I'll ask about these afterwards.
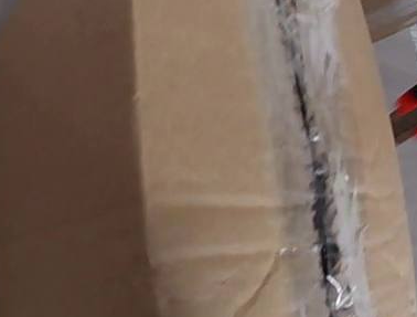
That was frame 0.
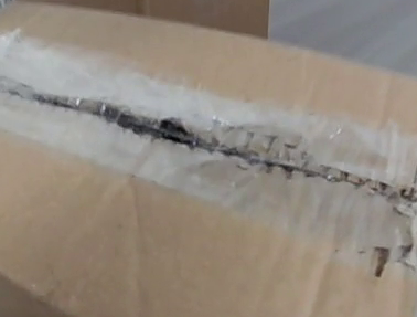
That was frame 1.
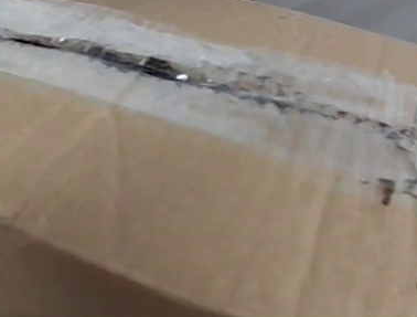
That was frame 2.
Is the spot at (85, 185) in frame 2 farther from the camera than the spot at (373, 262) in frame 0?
Nope.
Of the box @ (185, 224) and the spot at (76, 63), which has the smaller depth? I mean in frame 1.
box @ (185, 224)
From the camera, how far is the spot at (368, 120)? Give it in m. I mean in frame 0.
0.184
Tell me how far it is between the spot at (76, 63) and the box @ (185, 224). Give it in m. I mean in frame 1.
0.093
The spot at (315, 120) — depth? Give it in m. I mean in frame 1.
0.154
